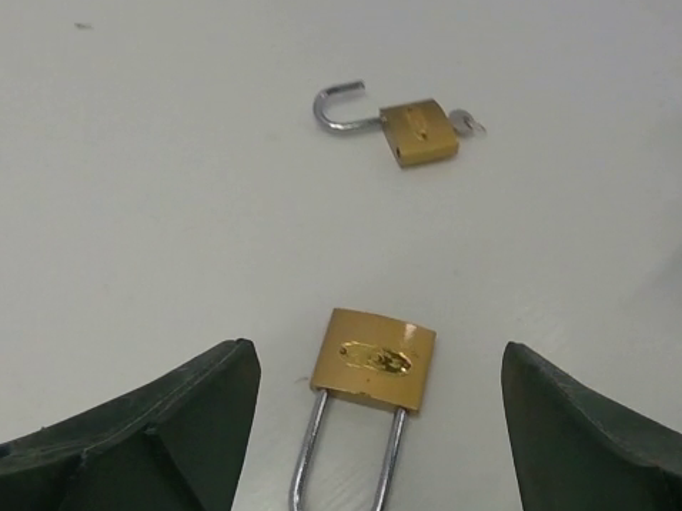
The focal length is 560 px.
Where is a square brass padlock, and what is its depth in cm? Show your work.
Pixel: (374, 356)
Opposite edges: (321, 346), (427, 370)
Size in the image = √((427 − 321)² + (370 − 346)²) = 109 px
Real size ≈ 5.5 cm
Depth = focal length × real size ÷ size in the image = 560 × 5.5 ÷ 109 = 28.3 cm
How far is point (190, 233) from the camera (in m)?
0.329
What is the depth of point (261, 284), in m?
0.316
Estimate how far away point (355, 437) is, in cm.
27.9
